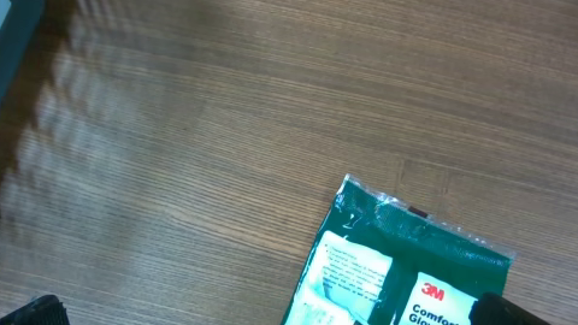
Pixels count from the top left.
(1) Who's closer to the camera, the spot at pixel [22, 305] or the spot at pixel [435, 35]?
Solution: The spot at pixel [22, 305].
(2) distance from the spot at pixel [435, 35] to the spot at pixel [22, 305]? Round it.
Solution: Around 0.39 m.
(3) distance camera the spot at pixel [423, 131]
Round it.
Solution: Around 0.32 m.
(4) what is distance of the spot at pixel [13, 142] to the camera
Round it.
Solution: Around 0.29 m.
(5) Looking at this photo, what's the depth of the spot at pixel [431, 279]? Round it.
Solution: Around 0.27 m.
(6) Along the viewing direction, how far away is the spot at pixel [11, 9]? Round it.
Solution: Around 0.28 m.
